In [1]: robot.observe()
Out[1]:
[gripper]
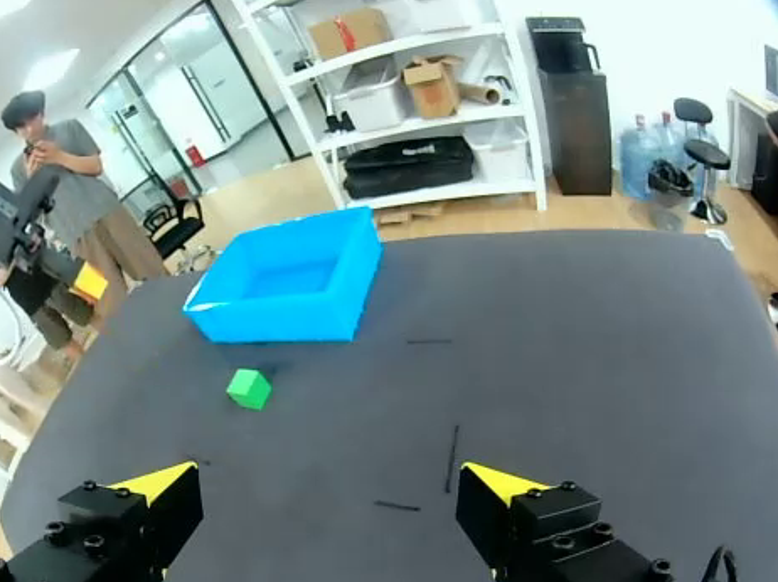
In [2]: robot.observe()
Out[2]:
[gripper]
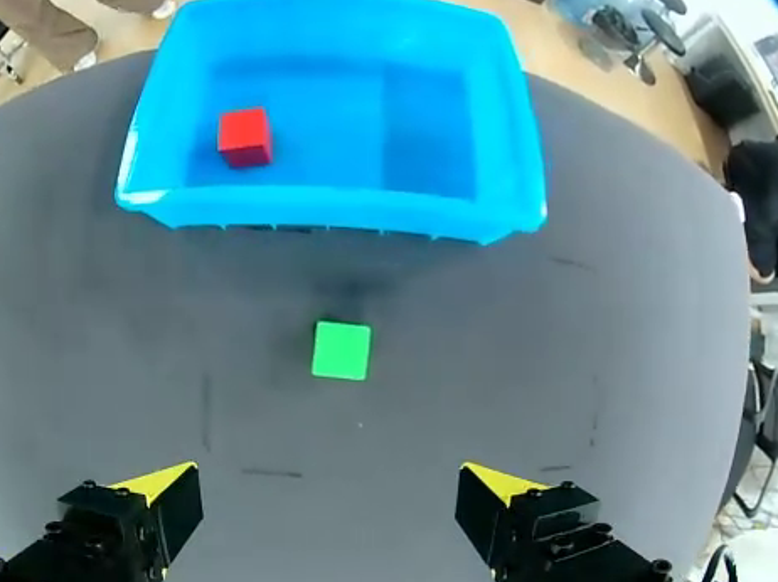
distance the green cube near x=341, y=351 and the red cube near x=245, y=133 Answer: Just about 145 mm.
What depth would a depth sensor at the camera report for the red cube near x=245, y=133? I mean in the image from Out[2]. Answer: I'd say 184 mm.
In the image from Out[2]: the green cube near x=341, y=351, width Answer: I'd put it at 31 mm.
